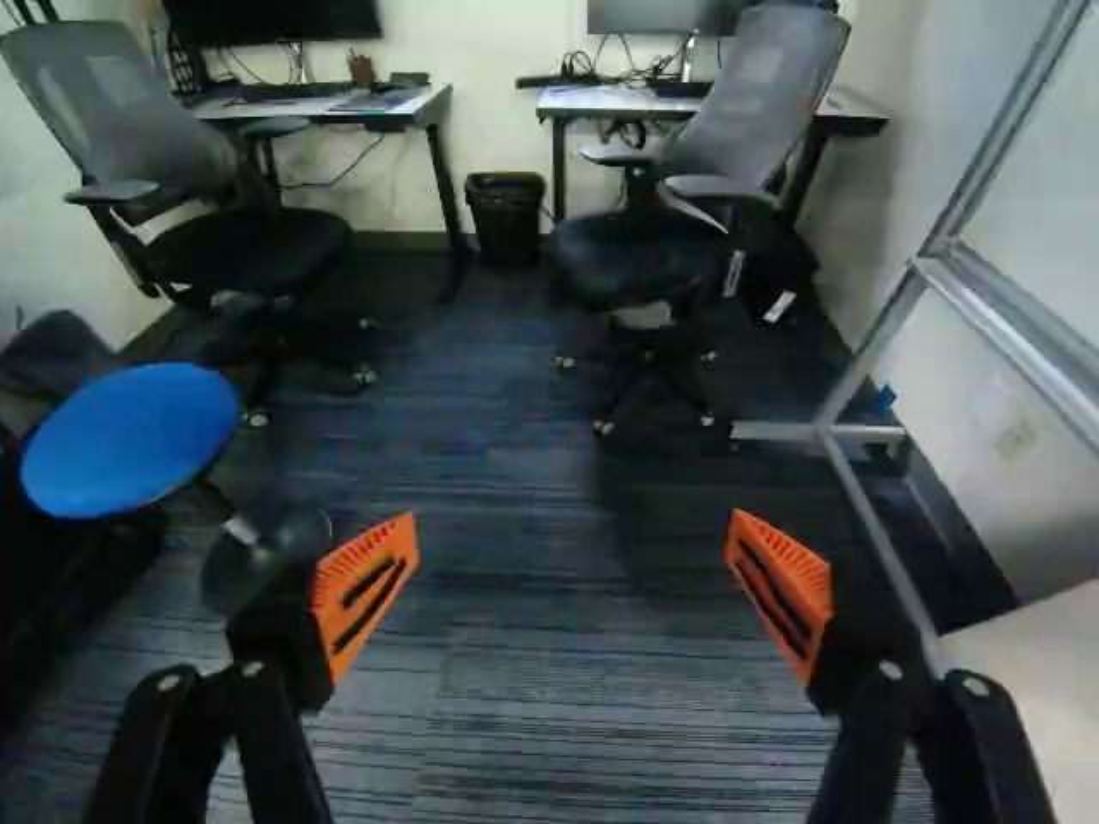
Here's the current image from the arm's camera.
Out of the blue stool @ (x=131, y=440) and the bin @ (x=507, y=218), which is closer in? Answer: the blue stool
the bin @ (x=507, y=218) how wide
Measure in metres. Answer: 0.307 metres
